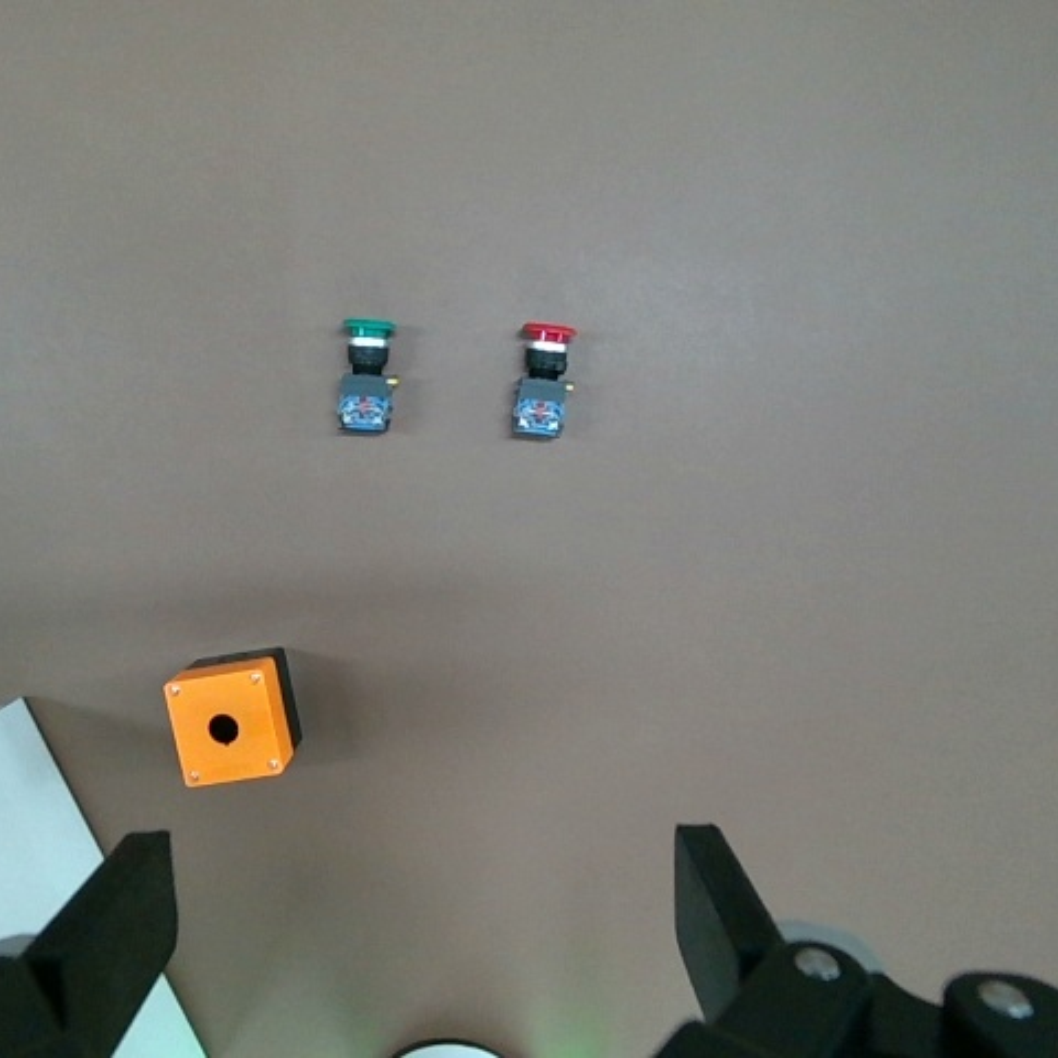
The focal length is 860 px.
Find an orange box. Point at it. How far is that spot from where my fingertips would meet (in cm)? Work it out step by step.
Where the fingertips would meet: at (425, 843), depth ≈ 16.4 cm
Orange box: at (234, 715), depth ≈ 59.6 cm
Ahead = object depth - fingertip depth = 59.6 - 16.4 = 43.2 cm
Right of the fingertips ≈ -16.2 cm
Down from the fingertips ≈ 6.8 cm
Total distance = √(ahead² + right² + down²) = √(43.2² + (-16.2)² + 6.8²) = 46.6 cm
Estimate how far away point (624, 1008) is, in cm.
68.8
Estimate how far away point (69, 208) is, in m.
0.61
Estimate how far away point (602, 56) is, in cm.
59.0
